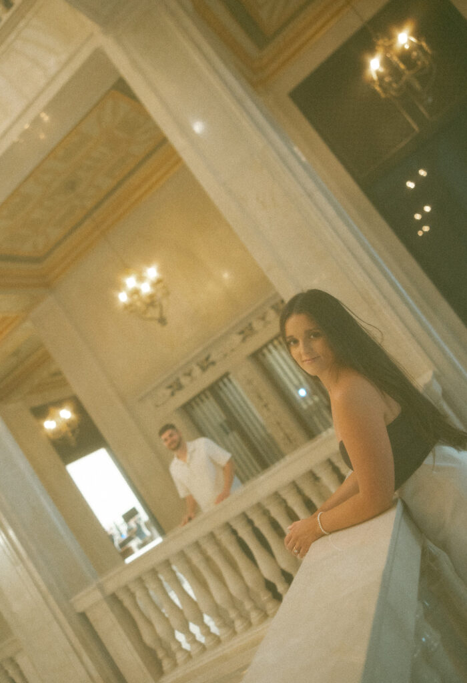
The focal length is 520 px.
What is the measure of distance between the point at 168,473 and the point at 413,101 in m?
6.22

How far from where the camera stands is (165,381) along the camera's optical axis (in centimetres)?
848

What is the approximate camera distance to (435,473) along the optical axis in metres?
1.66

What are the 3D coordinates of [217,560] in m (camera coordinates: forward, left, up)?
(3.55, 0.11, -1.49)

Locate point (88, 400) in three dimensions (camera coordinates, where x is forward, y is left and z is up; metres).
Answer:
(9.09, 2.53, -1.03)

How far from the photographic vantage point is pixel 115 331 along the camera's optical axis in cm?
877

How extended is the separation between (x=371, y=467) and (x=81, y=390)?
8.18 meters

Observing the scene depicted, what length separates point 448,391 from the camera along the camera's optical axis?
11.9 feet

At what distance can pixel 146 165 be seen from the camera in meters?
7.95

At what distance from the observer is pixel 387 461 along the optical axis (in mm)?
1548

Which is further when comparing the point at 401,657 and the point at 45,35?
the point at 45,35

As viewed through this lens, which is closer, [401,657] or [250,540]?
[401,657]

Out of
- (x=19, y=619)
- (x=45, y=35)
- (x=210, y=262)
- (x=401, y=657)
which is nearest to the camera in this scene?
(x=401, y=657)

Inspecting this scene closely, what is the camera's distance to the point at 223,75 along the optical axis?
411 centimetres

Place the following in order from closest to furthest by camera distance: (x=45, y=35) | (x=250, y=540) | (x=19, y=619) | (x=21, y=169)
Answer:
(x=250, y=540), (x=19, y=619), (x=45, y=35), (x=21, y=169)

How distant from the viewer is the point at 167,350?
332 inches

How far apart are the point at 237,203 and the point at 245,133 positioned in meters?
0.54

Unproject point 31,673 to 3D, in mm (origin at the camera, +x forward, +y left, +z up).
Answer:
(4195, 1624, -2677)

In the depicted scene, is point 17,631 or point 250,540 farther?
point 17,631

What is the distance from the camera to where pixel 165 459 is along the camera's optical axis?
27.5 ft

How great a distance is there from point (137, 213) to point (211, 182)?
465 cm

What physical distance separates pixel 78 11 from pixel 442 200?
4.19 m

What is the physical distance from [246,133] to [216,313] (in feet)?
14.1
